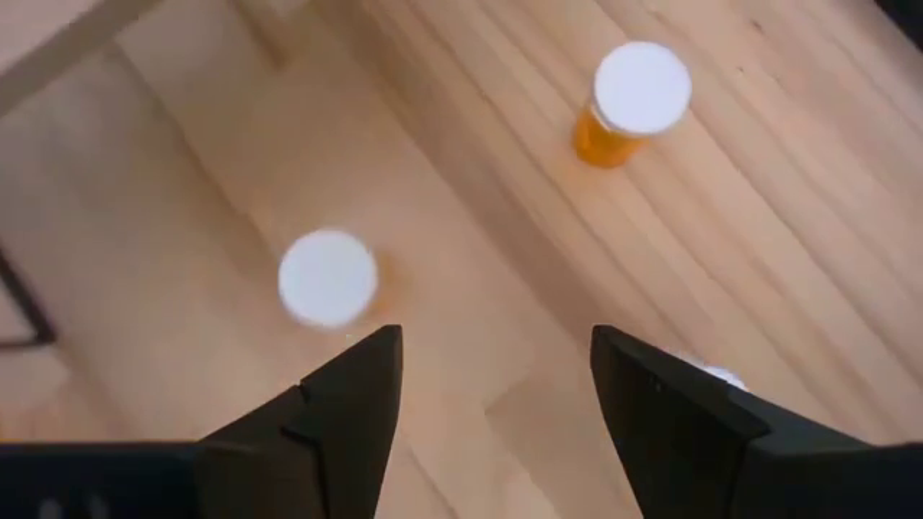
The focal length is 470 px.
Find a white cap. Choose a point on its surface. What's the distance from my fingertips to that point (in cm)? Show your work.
Where the fingertips would meet: at (502, 343), depth ≈ 10.9 cm
White cap: at (642, 87), depth ≈ 21.8 cm
Ahead = object depth - fingertip depth = 21.8 - 10.9 = 10.9 cm
Right of the fingertips ≈ 7.6 cm
Down from the fingertips ≈ -10.1 cm
Straight-line distance = √(ahead² + right² + down²) = √(10.9² + 7.6² + (-10.1)²) = 16.7 cm
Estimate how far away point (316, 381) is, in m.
0.075
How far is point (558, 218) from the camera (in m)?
0.281
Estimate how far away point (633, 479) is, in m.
0.087
